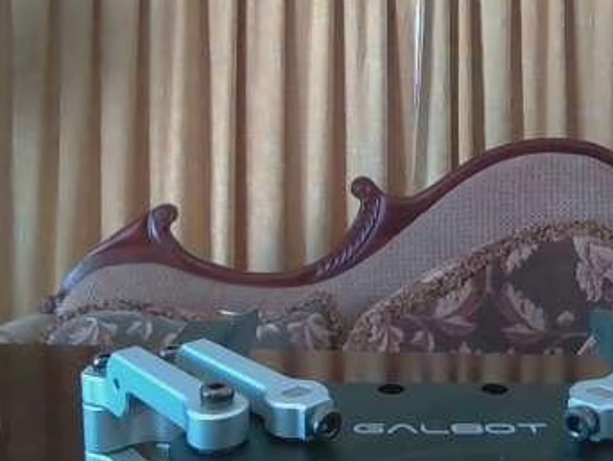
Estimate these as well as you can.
<question>What's the camera depth reading for the spot at pixel (151, 26)?
A. 8 ft B. 2 ft C. 17 ft D. 4 ft</question>
<answer>A. 8 ft</answer>
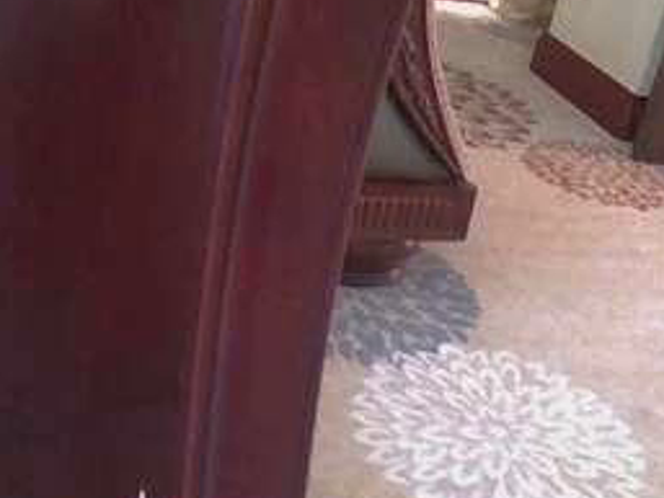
<question>What's the camera depth reading for the spot at pixel (510, 429)?
A. 4 ft B. 16 ft C. 2 ft D. 8 ft</question>
<answer>A. 4 ft</answer>
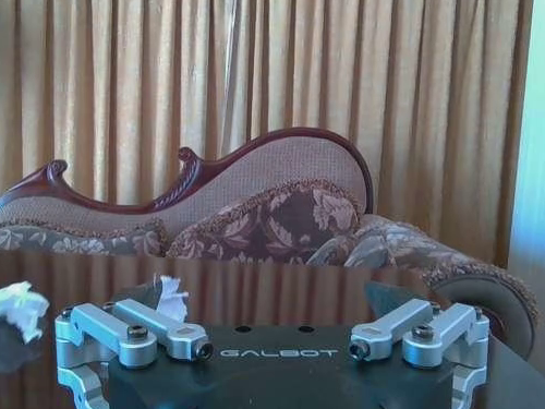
<question>What's the camera depth reading for the spot at pixel (306, 113)?
A. 5 ft B. 13 ft C. 3 ft D. 8 ft</question>
<answer>D. 8 ft</answer>
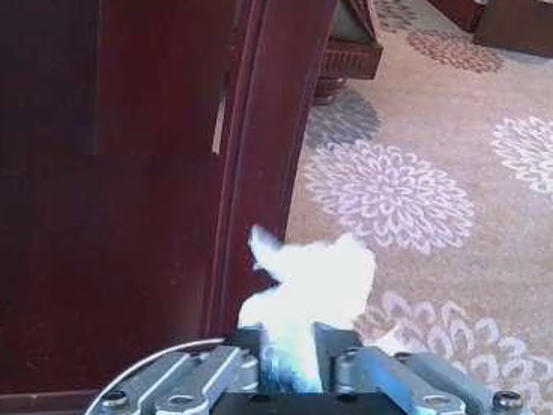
<question>What's the camera depth reading for the spot at pixel (519, 238)?
A. 2 ft B. 6 ft C. 4 ft</question>
<answer>C. 4 ft</answer>
